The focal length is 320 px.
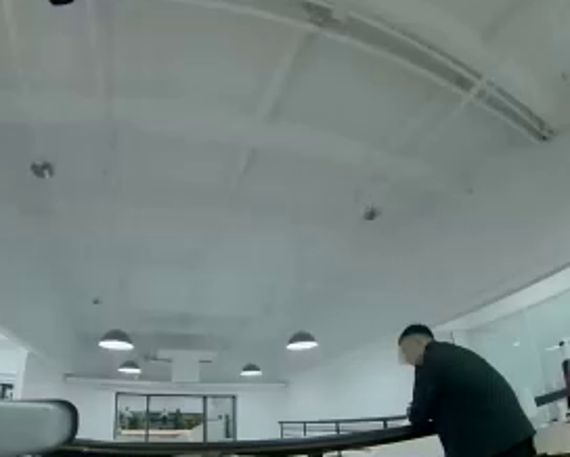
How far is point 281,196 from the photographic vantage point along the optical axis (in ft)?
12.57

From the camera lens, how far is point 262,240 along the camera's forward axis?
14.919 ft

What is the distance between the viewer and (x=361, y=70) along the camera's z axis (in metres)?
2.61

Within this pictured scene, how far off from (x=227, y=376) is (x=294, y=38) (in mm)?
6618

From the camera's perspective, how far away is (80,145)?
2.72m

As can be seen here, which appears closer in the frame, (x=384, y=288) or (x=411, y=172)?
(x=411, y=172)

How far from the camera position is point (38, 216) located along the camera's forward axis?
3.23 metres

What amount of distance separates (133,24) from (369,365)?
5430 mm

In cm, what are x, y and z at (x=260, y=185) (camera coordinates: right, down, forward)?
(-26.5, -49.0, 363.9)

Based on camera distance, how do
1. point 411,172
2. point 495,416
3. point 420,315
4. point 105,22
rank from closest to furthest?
point 495,416 → point 105,22 → point 411,172 → point 420,315

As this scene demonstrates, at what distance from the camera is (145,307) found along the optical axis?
5545mm

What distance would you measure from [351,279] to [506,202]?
9.140ft

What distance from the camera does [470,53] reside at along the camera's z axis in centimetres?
225.4

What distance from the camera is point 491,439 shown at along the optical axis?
1112 millimetres

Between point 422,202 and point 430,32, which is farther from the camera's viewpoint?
point 422,202

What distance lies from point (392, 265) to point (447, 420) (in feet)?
11.66

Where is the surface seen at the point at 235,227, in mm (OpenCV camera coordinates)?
(-651, -24, 4226)

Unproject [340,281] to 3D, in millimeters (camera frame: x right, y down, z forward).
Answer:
(1022, 947, 5747)

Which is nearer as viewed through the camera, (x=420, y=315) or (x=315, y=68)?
(x=315, y=68)

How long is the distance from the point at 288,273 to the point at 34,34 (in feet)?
15.11

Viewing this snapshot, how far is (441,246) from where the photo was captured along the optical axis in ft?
13.44

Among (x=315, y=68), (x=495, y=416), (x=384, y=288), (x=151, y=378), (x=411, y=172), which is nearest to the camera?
(x=495, y=416)

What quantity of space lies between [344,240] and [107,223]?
10.889ft
